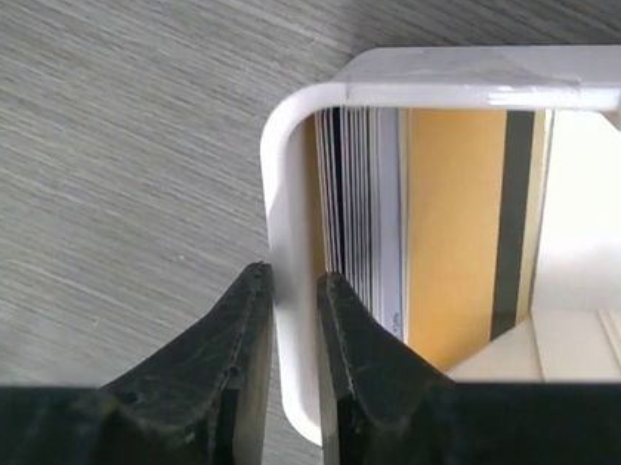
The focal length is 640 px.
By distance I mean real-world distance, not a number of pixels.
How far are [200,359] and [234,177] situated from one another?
124mm

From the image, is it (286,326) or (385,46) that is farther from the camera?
(385,46)

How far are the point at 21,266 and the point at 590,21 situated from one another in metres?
0.207

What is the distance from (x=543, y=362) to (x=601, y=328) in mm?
25

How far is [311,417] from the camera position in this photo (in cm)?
16.3

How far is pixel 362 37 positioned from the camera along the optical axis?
0.587 ft

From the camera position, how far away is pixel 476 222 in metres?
0.191

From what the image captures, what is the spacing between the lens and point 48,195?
0.220 meters

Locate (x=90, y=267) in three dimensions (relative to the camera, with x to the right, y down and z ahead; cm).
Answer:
(-8.0, 1.3, 23.2)

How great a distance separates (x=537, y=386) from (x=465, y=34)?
15.6 cm

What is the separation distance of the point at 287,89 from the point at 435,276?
0.237 feet

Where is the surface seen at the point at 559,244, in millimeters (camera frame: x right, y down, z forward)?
(76, 3, 195)

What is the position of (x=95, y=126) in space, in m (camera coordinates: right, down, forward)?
(-0.070, -0.035, 0.205)

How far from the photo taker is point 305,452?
0.261m

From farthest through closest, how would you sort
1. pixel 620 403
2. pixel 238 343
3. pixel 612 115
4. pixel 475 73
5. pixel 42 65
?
pixel 42 65, pixel 475 73, pixel 612 115, pixel 238 343, pixel 620 403

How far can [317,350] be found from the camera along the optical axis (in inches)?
6.24

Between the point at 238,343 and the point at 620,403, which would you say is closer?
the point at 620,403

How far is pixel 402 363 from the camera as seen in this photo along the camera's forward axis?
8.7 centimetres

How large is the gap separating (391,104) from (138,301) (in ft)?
0.476

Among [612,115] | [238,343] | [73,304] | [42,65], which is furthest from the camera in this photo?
[73,304]

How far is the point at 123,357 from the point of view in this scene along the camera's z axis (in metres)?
0.251

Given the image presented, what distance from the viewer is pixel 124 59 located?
192 millimetres

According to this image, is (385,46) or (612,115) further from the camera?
(385,46)
